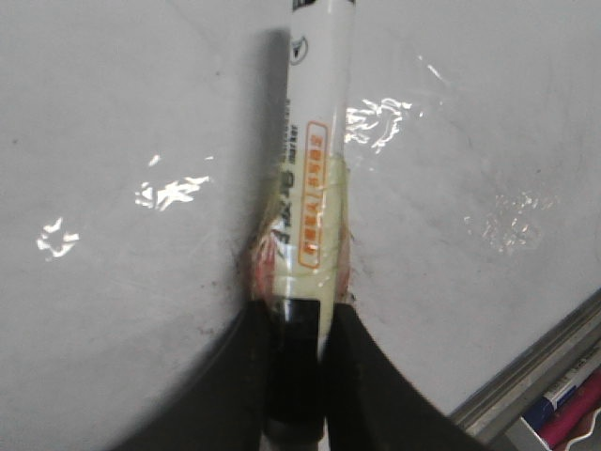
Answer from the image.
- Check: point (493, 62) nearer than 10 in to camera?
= yep
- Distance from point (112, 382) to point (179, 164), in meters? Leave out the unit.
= 0.054
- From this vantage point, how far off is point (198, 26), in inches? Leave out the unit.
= 4.6
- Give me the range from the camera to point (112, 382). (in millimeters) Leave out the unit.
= 110
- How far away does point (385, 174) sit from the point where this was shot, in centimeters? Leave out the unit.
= 15.4
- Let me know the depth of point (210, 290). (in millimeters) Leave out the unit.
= 122
